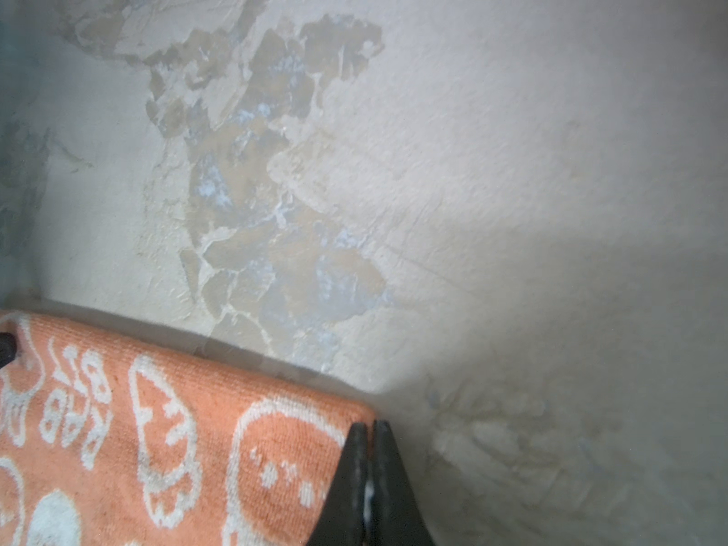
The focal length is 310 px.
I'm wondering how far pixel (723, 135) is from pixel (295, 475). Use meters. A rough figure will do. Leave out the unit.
0.15
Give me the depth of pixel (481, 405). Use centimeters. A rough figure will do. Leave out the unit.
9
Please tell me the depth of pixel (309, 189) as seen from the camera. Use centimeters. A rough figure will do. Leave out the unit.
12
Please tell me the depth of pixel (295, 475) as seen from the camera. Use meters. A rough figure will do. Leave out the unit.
0.10
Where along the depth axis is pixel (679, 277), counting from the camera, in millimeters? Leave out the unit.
75
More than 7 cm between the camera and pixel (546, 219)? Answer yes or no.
Yes.
